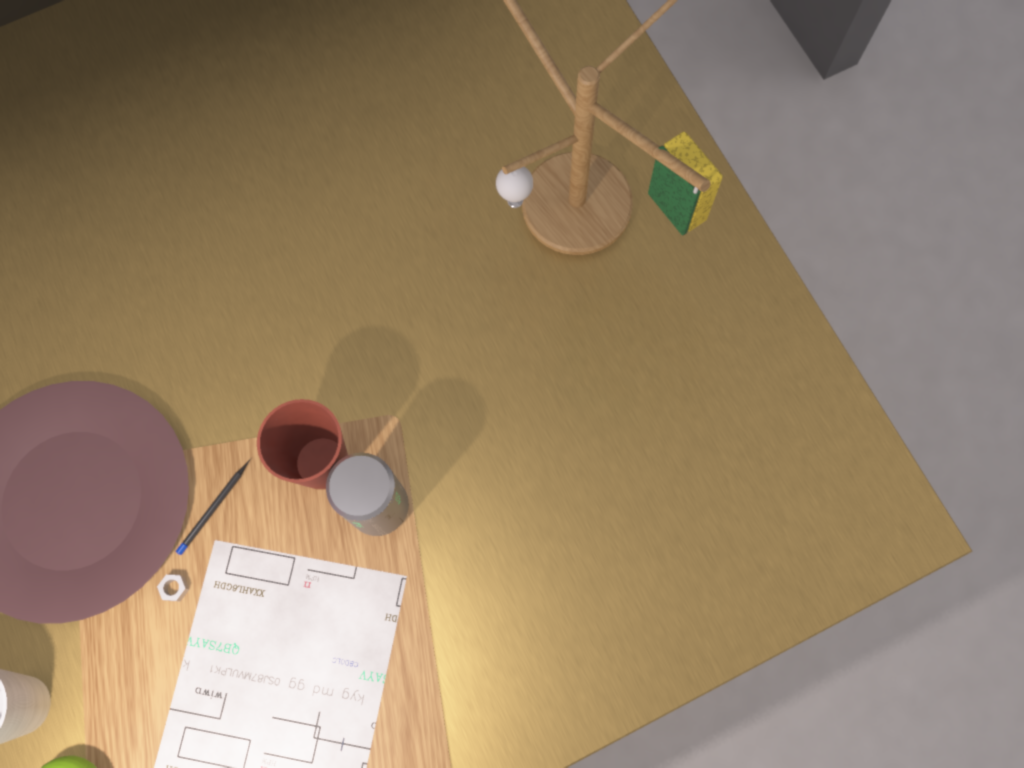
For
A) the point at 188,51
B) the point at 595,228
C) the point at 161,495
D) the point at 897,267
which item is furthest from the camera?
the point at 897,267

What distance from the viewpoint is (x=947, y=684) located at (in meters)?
1.664

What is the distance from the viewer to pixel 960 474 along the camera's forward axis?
1.763 meters

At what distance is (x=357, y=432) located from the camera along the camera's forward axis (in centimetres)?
108.2

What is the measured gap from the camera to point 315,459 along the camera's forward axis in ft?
3.511

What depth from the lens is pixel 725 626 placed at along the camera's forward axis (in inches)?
40.07

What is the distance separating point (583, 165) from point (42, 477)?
26.57 inches

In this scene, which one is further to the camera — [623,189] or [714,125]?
[714,125]

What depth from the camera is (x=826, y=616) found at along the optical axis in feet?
3.342

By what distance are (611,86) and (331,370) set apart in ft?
1.586

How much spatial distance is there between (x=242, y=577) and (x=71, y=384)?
291 millimetres

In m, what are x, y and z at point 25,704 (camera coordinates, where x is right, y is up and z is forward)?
(-0.468, -0.308, 0.947)

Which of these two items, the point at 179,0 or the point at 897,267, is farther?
the point at 897,267

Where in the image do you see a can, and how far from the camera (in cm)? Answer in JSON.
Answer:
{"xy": [367, 494], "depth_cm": 93.9}

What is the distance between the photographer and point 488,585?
1.035 metres

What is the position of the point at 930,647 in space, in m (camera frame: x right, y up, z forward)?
(0.715, -0.450, 1.682)

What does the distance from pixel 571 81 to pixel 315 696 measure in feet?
2.511

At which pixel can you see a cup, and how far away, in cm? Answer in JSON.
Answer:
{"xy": [301, 443], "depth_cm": 106.4}

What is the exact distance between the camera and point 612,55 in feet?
2.947
